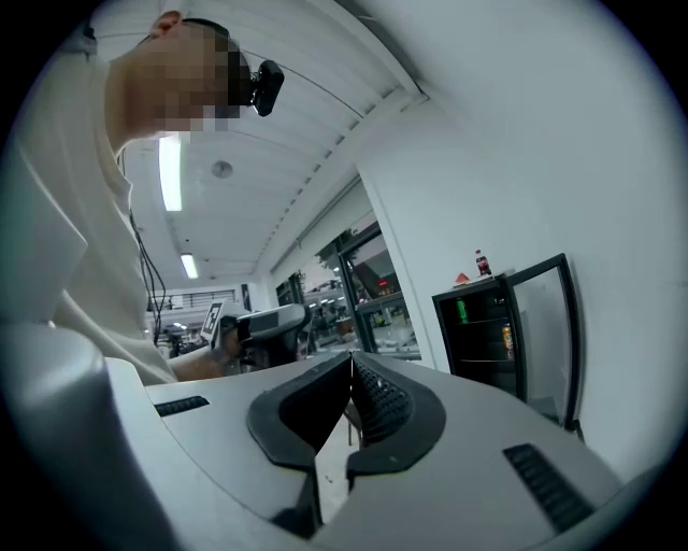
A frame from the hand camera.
What is the distance between the camera and the surface at 330,325 in feet? Answer: ~8.3 feet
Guess how far the surface at 378,217 is from the lens. Answer in feet. Answer: ~4.6 feet
camera distance: the surface at 302,290 less than the surface at 416,277? Answer: no
How far does the surface at 300,170 lie from the point of view of this shot in feet? Answer: ~6.1 feet
Give me the range from the camera to the surface at 471,151. Answer in feet. Answer: ~2.7 feet
How much distance separates the camera from the surface at 413,288 in feet? Answer: ~4.0 feet
I'd like to know the distance between the surface at 413,288 and the surface at 416,277. Answer in feet. Answer: ~0.3 feet
